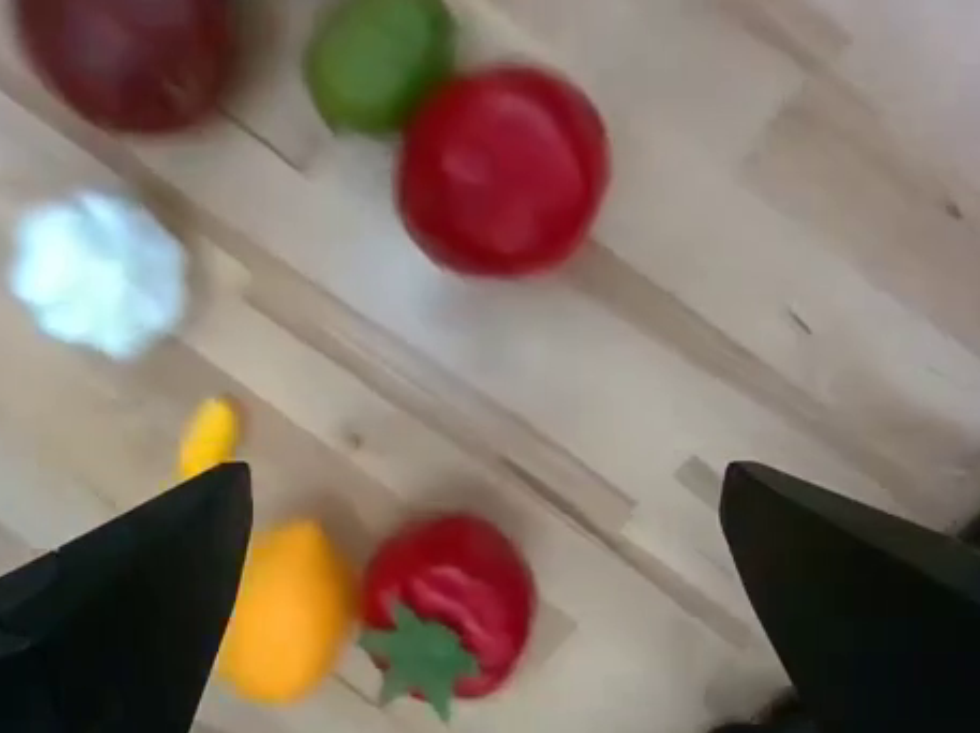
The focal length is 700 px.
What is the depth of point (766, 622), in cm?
9.7
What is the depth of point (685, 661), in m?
0.291
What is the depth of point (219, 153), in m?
0.270
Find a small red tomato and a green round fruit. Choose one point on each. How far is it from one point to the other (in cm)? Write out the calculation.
Small red tomato: at (500, 183), depth ≈ 20.2 cm
Green round fruit: at (382, 50), depth ≈ 21.2 cm
Difference in the image plane ≈ 5.6 cm
Depth difference = 21.2 − 20.2 = 1.0 cm
Total distance = √(difference in the image plane² + depth difference²) = √(5.6² + 1.0²) = 5.7 cm
